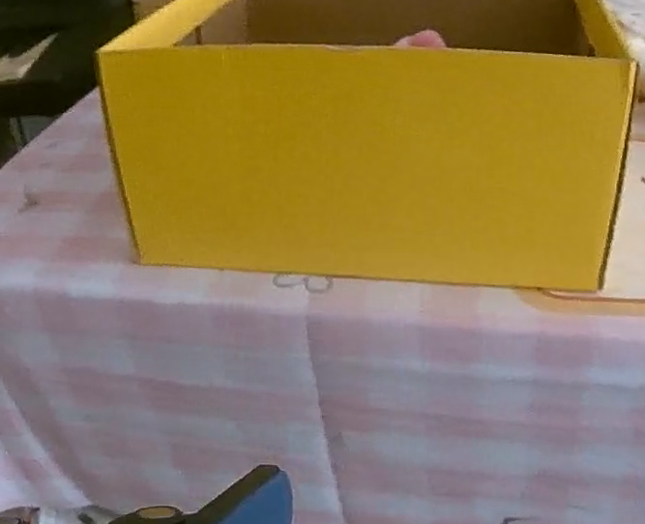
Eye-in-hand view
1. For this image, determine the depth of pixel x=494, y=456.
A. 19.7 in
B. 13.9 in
B
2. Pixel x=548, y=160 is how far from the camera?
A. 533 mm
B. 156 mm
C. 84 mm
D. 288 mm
D
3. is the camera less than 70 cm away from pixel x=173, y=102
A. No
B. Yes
B
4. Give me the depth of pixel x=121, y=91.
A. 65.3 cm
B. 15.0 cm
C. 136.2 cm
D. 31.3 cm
D
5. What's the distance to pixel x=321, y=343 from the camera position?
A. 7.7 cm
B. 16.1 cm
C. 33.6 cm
C
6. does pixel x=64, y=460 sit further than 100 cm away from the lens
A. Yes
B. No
B
